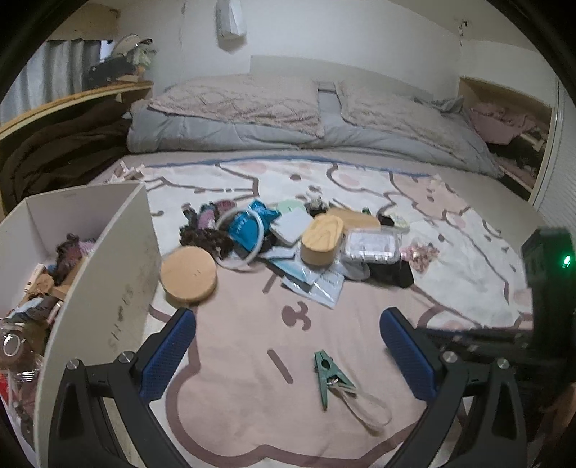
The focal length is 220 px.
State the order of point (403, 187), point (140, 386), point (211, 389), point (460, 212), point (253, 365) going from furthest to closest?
point (403, 187) → point (460, 212) → point (253, 365) → point (211, 389) → point (140, 386)

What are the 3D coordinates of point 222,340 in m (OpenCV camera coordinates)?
(-0.061, 0.089, 0.193)

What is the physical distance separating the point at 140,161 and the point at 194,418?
30.56 inches

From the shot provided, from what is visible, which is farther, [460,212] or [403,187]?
[403,187]

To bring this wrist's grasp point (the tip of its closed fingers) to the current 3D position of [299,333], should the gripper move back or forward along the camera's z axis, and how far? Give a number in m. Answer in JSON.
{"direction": "forward", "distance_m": 0.073}

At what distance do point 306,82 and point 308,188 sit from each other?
779mm

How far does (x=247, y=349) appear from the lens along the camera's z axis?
7.42 inches

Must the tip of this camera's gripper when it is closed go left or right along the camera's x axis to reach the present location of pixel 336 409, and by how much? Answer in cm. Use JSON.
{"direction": "right", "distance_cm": 4.2}

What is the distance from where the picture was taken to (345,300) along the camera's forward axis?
240 mm

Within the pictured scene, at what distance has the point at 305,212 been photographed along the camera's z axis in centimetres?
33.9

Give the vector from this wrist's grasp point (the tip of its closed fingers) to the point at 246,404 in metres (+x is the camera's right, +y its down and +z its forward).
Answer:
(-0.032, 0.094, 0.015)

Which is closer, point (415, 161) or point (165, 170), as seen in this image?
point (165, 170)

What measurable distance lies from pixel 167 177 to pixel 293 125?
49.6 cm

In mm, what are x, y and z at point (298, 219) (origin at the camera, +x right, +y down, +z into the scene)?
(19, -40, 317)

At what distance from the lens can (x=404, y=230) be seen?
0.349 metres

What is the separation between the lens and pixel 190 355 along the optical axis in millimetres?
175

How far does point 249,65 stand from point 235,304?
46.71 inches

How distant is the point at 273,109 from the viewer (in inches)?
27.90

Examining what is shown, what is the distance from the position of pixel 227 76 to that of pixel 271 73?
24.0 cm

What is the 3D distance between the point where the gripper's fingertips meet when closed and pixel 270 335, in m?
0.088

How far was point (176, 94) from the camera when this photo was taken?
623 mm

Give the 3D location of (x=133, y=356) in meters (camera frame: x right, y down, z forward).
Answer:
(-0.060, 0.043, 0.063)

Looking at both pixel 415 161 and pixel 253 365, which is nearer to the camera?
pixel 253 365

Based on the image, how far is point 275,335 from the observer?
0.202m

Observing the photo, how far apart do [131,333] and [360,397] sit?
21.3 centimetres

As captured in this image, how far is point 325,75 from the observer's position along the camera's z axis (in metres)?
0.906

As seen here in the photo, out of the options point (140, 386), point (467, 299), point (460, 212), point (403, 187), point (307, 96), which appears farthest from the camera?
point (307, 96)
